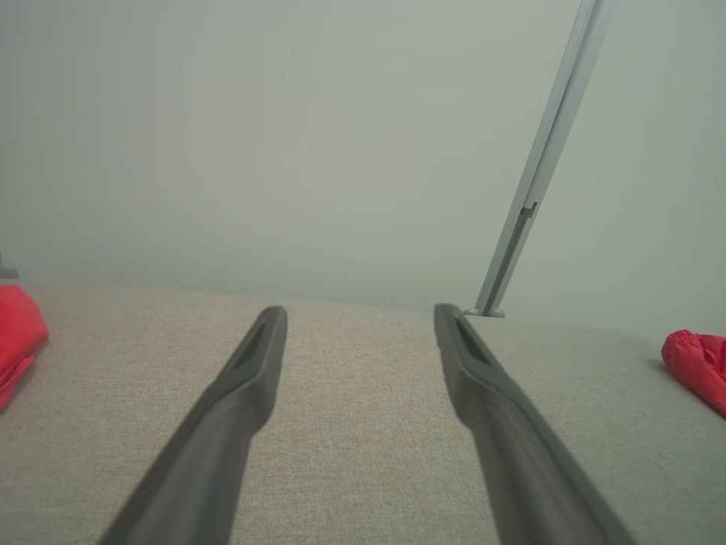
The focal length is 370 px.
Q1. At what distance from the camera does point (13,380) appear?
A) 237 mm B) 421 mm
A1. A

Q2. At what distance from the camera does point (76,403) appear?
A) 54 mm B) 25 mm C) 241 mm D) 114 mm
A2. C

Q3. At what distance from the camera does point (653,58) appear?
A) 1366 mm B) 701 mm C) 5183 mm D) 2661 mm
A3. B

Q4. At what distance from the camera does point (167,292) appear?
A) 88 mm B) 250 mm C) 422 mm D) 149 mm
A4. C

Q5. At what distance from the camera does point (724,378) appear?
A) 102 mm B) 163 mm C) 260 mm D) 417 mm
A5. D

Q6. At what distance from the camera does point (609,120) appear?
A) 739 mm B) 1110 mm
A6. A

